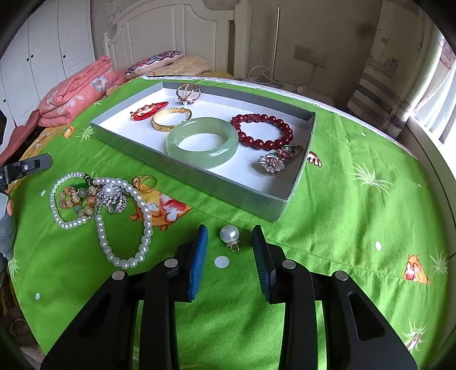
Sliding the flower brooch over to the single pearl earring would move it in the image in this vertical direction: down.
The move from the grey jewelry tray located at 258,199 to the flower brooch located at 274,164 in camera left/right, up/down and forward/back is 2.1 cm right, 3.1 cm up and 3.8 cm forward.
